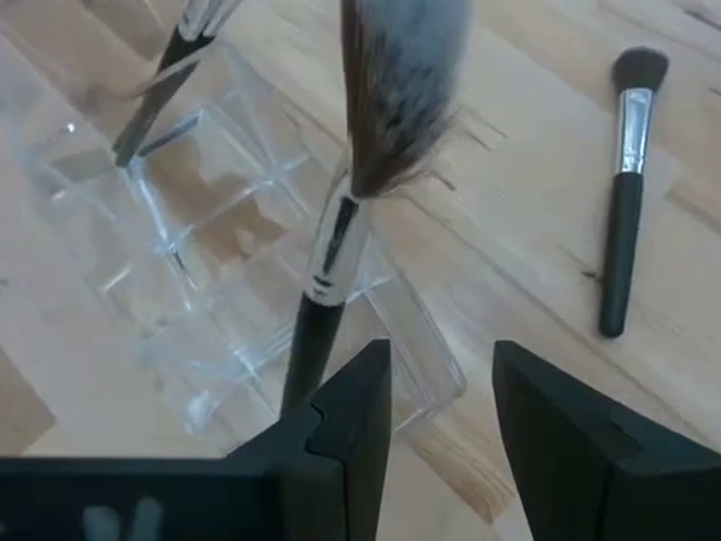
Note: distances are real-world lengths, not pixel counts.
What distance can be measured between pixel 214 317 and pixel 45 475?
0.551ft

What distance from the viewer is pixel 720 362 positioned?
0.177m

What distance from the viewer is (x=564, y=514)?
0.228ft

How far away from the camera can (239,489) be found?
3.7 cm

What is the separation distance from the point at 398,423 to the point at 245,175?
0.126 m

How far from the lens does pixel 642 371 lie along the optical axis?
0.179 meters

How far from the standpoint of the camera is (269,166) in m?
0.222

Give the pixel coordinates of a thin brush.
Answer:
(173, 65)

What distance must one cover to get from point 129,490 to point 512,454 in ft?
0.241

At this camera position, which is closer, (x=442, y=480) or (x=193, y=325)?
(x=442, y=480)

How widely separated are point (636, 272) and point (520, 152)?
0.234ft

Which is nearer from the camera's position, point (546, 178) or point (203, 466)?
point (203, 466)

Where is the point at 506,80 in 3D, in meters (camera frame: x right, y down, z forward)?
(0.070, -0.090, 0.227)

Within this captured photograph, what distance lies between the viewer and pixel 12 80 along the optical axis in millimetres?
251

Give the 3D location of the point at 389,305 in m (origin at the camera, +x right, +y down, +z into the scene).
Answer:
(0.012, 0.014, 0.197)

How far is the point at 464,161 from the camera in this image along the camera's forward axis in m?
0.215

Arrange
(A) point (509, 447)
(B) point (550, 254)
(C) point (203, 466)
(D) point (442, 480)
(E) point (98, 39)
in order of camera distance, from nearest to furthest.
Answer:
(C) point (203, 466) → (A) point (509, 447) → (D) point (442, 480) → (B) point (550, 254) → (E) point (98, 39)

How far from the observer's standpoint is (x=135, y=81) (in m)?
0.245
